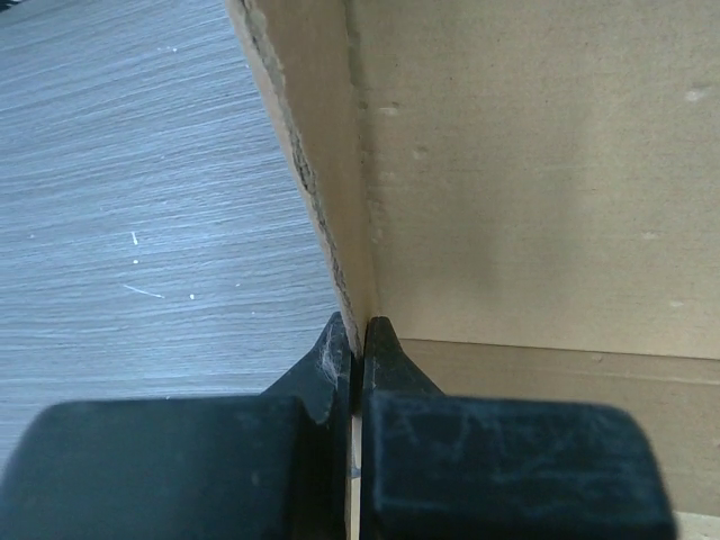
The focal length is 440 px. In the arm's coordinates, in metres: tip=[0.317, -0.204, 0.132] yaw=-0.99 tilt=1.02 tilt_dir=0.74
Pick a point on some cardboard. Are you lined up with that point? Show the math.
Cardboard: pixel (506, 162)
Going straight down, the gripper lands at: (405, 323)
Error right in the image ≈ 0.052 m
Error up in the image ≈ 0.061 m
Image right, in the arm's axes = (cos(yaw), sin(yaw)) = (cos(-0.99), sin(-0.99)) = (0.549, -0.836)
Image up, in the arm's axes = (-sin(yaw), cos(yaw)) = (0.836, 0.549)
Move = error right * image right + error up * image up = 0.052 * (0.549, -0.836) + 0.061 * (0.836, 0.549) = (0.080, -0.010) m
New position = tip + move = (0.317, -0.204) + (0.080, -0.010) = (0.397, -0.214) m
Distance to move = sqrt(0.080^2 + (-0.010)^2) = 0.081 m
Lined up (within 0.02 m)? 0.081 >= 0.02, so no
